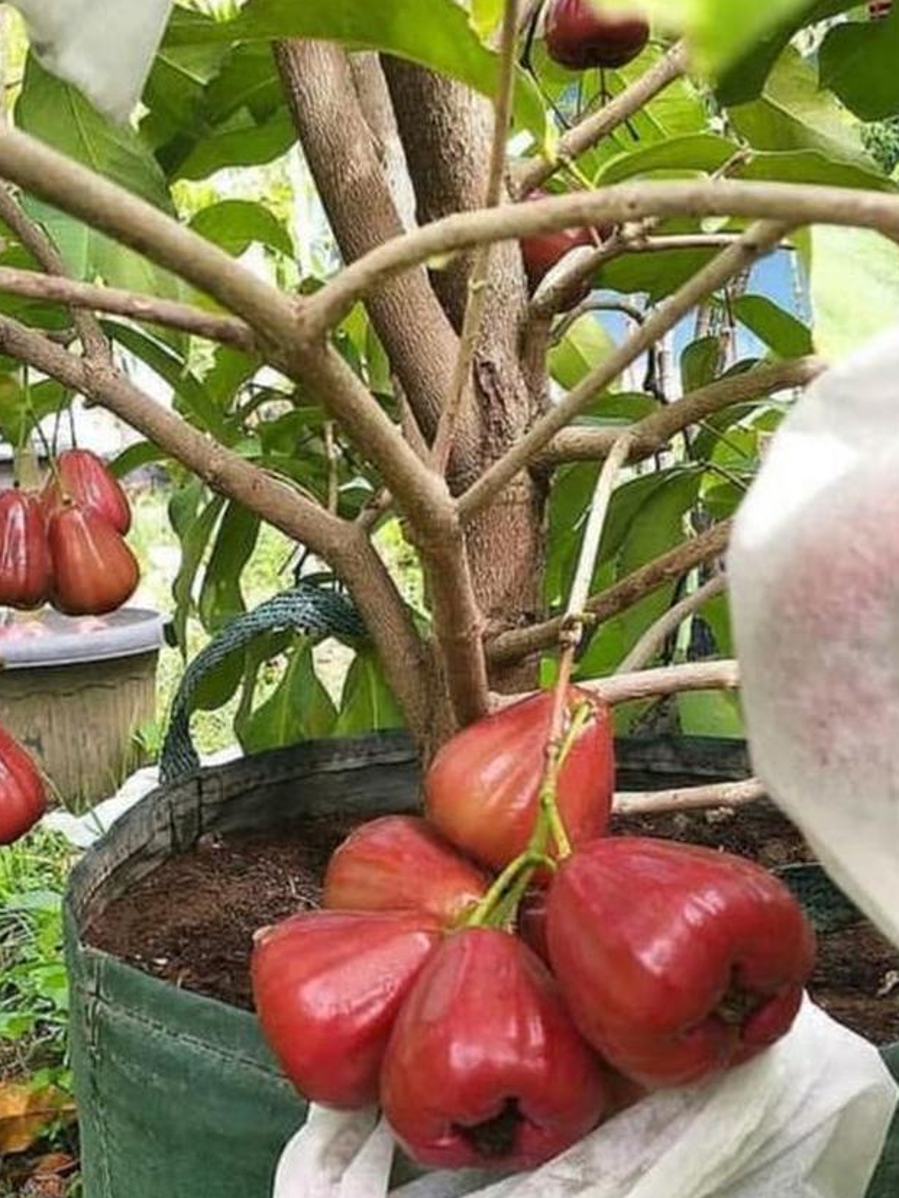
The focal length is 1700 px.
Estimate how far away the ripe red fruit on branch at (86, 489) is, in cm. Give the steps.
Edges: (46, 481), (132, 520)
Actual size ≈ 5.7 cm
Size in pixels = √((132 - 46)² + (520 - 481)²) = 94 px
Depth = focal length × actual size / size in pixels = 1700 × 5.7 / 94 = 103.1 cm
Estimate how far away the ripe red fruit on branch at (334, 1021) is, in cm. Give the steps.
Edges: (345, 912), (345, 1109)
Actual size ≈ 6.0 cm
Size in pixels = 1109 - 912 = 197 px
Depth = focal length × actual size / size in pixels = 1700 × 6.0 / 197 = 51.8 cm
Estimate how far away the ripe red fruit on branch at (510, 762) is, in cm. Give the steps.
Edges: (425, 778), (615, 779)
Actual size ≈ 6.3 cm
Size in pixels = √((615 - 425)² + (779 - 778)²) = 190 px
Depth = focal length × actual size / size in pixels = 1700 × 6.3 / 190 = 56.4 cm
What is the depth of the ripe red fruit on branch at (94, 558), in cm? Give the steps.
Edges: (83, 503), (83, 616)
Actual size ≈ 6.7 cm
Size in pixels = 616 - 503 = 113 px
Depth = focal length × actual size / size in pixels = 1700 × 6.7 / 113 = 100.8 cm
